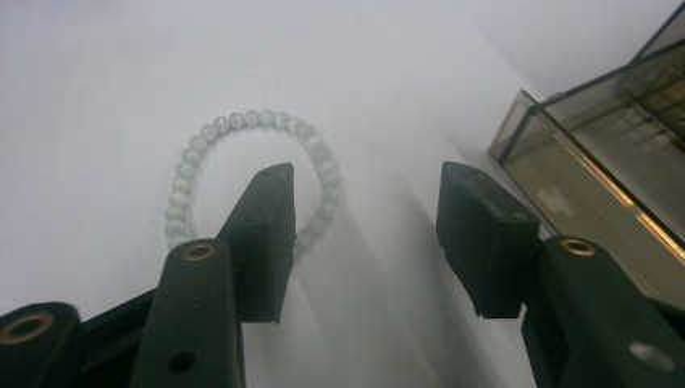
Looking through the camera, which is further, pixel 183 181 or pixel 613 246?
pixel 183 181

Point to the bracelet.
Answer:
(241, 120)

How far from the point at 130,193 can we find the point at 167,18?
0.316 ft

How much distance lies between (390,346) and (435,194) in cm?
5.1

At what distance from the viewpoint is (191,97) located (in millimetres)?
140

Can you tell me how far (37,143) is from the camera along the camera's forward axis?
0.421 feet

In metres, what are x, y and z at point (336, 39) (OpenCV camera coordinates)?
(-0.002, -0.071, 0.159)

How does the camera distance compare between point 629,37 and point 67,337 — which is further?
point 629,37

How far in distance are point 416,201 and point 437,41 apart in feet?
0.280

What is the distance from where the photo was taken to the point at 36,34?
0.520ft

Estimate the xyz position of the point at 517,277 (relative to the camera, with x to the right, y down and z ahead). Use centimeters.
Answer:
(3.6, 1.7, 7.2)

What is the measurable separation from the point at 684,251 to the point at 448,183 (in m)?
0.053

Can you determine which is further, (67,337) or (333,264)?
(333,264)

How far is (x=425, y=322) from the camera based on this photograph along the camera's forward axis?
9.9 centimetres

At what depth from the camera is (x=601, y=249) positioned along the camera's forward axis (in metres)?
0.066

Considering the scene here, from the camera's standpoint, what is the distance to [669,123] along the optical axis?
131mm

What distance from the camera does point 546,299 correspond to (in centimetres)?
6.4

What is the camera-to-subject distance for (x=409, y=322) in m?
0.099
